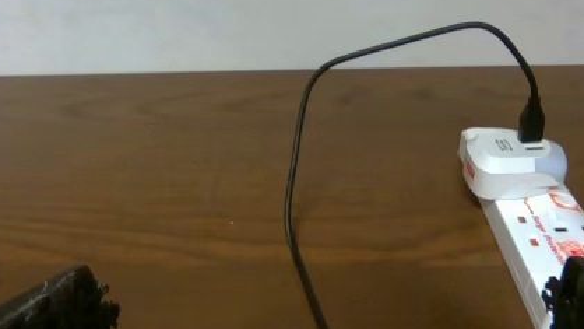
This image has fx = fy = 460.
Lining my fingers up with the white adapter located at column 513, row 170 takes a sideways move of 136 mm right.
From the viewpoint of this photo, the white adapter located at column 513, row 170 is 319 mm away.
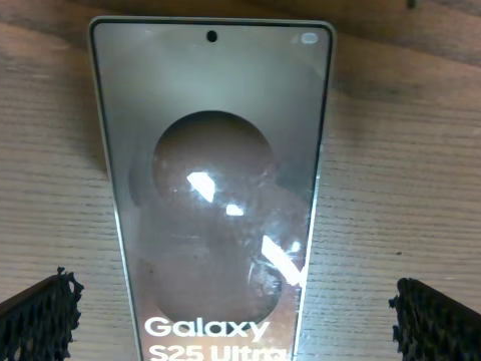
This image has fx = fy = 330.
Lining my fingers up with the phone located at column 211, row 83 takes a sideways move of 9 mm left.
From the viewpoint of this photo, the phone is 106 mm away.
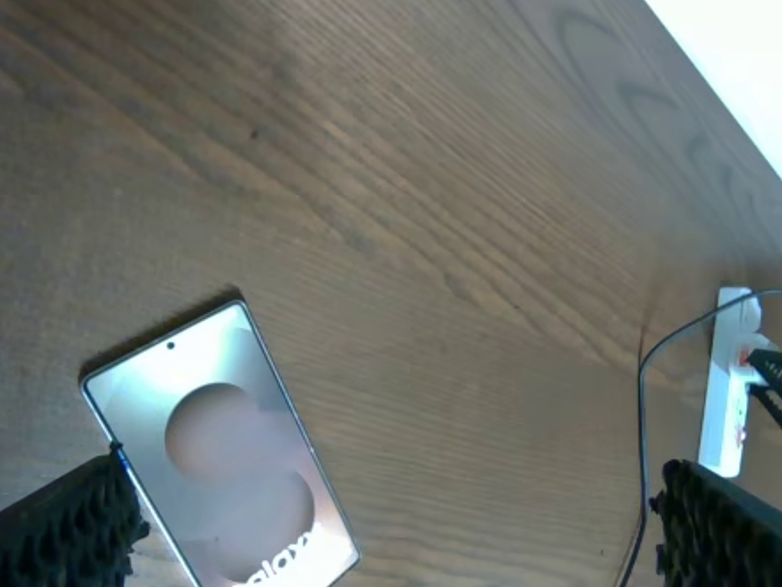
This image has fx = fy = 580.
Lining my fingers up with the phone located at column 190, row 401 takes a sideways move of 100 mm left.
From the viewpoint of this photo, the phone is 260 mm away.
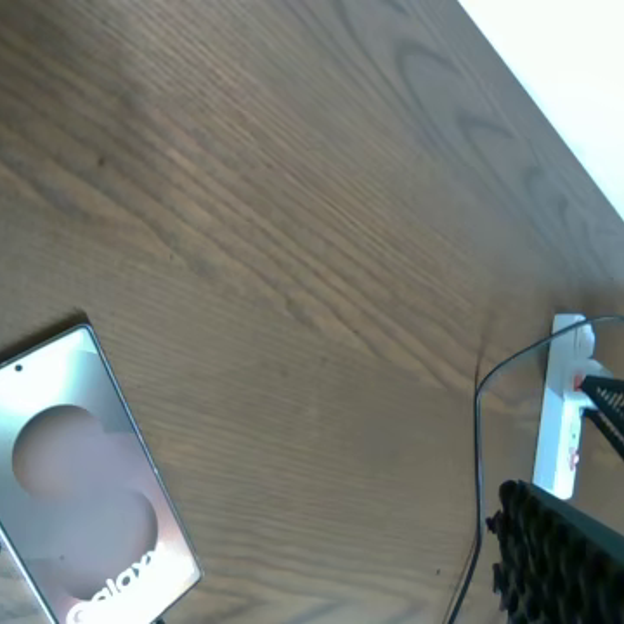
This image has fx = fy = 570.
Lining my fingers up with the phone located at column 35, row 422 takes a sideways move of 101 mm left.
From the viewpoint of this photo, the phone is 260 mm away.
